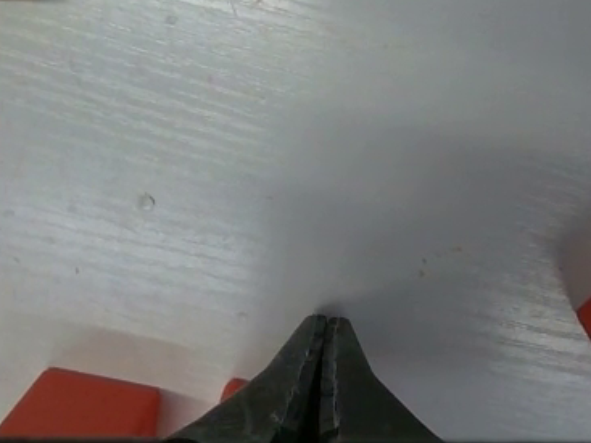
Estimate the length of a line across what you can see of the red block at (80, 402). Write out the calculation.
Real size ≈ 3.3 cm
Endpoints: (18, 402), (163, 402)
Size in pixels = 163 - 18 = 145 px
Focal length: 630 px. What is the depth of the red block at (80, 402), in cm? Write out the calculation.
Depth = focal length · real size / size in pixels = 630 · 3.3 / 145 = 14.3 cm
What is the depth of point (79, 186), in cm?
13.8
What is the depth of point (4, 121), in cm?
13.2
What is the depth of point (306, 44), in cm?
12.5
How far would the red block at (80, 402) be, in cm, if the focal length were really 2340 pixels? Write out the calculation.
Depth = focal length · real size / size in pixels = 2340 · 3.3 / 145 = 53.3 cm
